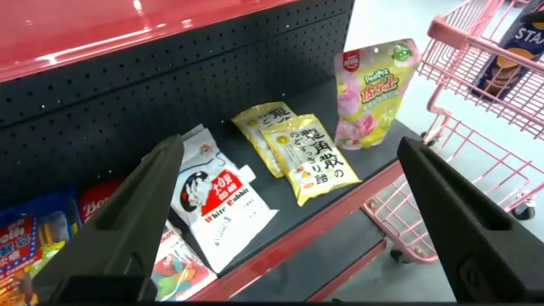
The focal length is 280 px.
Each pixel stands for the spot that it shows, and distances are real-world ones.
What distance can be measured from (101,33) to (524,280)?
0.156 metres

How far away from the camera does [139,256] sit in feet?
0.277

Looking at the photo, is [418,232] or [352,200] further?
[418,232]

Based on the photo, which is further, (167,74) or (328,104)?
(328,104)

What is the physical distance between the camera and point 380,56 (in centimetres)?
49.6

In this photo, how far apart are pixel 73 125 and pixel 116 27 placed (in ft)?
1.390

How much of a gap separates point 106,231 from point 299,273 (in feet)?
2.686

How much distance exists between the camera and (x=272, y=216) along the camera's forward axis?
18.94 inches

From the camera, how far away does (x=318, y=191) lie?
507 mm

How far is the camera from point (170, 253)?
41.9 cm

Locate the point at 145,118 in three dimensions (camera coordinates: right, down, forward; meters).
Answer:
(-0.230, -0.076, 0.517)

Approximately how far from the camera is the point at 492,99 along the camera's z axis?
1.726 ft

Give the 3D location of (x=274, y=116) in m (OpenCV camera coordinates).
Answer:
(0.009, -0.097, 0.625)

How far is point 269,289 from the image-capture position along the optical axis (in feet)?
2.599

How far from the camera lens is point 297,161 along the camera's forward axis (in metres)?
0.533

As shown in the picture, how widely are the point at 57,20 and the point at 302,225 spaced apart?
0.438 metres

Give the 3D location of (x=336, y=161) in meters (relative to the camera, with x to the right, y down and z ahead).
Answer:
(0.129, 0.003, 0.547)

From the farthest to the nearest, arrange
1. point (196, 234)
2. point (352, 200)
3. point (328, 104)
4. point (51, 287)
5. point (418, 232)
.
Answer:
point (418, 232)
point (328, 104)
point (352, 200)
point (196, 234)
point (51, 287)

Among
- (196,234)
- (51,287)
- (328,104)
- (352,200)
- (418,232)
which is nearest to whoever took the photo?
(51,287)

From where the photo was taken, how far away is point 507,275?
2.68 inches

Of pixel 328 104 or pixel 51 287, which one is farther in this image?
pixel 328 104

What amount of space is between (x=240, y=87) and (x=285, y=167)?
0.204m

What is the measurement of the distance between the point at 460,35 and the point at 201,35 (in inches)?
18.00
